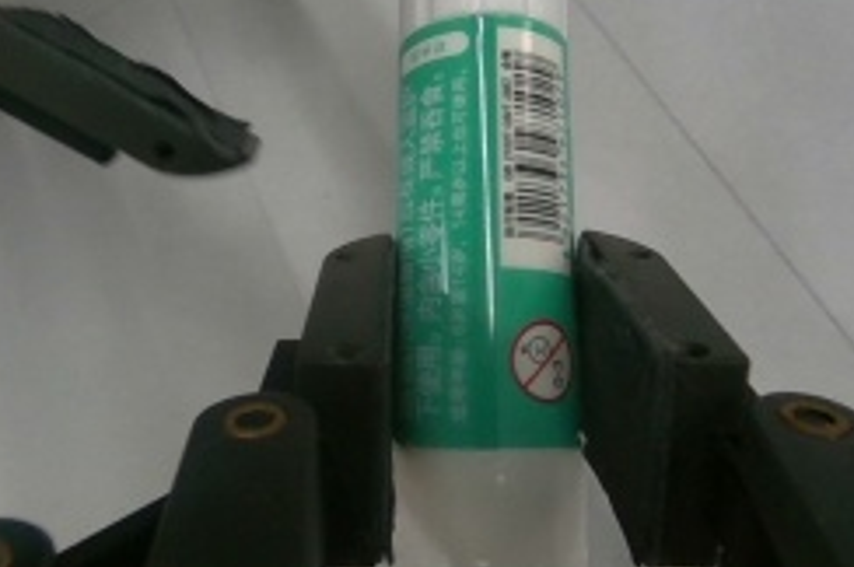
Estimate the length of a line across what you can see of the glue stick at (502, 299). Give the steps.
Real size ≈ 1.9 cm
Endpoints: (400, 299), (572, 299)
Size in pixels = 572 - 400 = 172 px
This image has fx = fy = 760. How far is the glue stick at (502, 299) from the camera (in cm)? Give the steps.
Distance = focal length · real size / size in pixels = 760 · 1.9 / 172 = 8.4 cm
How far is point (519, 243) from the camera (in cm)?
8.2
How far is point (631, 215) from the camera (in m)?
0.160
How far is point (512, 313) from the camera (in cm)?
8.1
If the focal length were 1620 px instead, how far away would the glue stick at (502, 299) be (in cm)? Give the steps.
Distance = focal length · real size / size in pixels = 1620 · 1.9 / 172 = 17.9 cm
